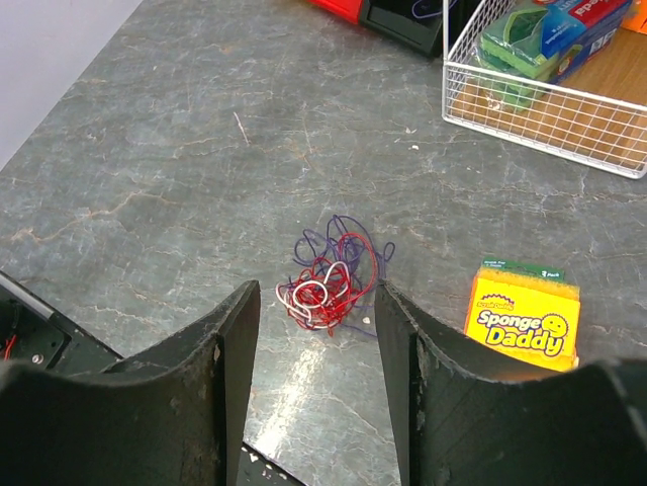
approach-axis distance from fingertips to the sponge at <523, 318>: 5.5 cm
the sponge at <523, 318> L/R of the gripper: right
